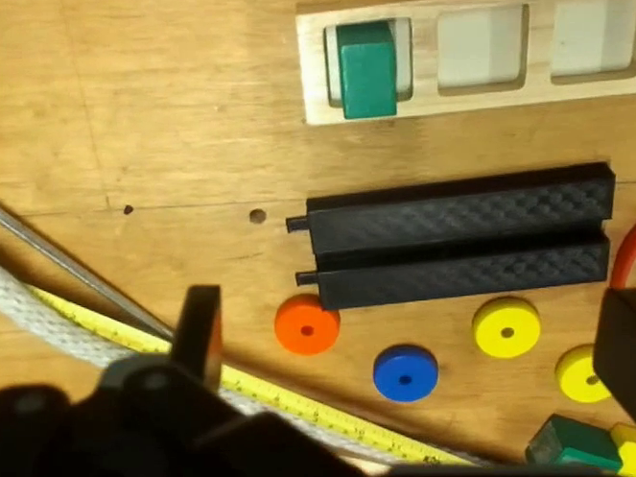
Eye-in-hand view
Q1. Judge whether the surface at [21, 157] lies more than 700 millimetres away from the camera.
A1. Nope.

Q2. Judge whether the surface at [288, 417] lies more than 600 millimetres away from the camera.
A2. Nope.

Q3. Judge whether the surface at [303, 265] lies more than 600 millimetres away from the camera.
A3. Nope.

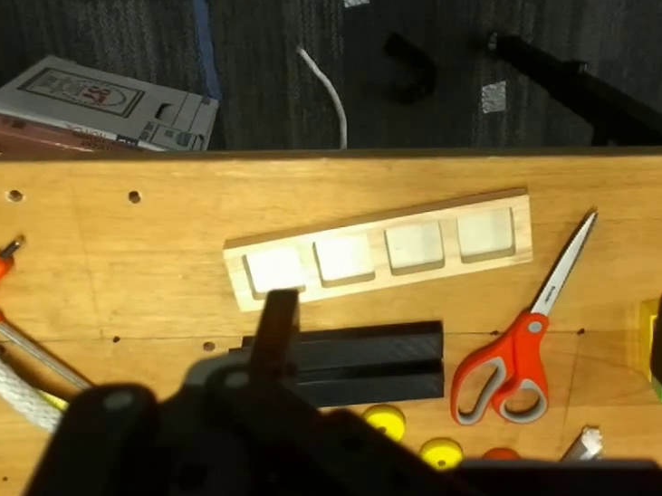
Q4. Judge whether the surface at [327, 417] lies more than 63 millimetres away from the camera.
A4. Yep.

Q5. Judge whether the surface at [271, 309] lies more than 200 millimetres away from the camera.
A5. Nope.

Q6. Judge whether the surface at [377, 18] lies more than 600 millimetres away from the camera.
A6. Yep.

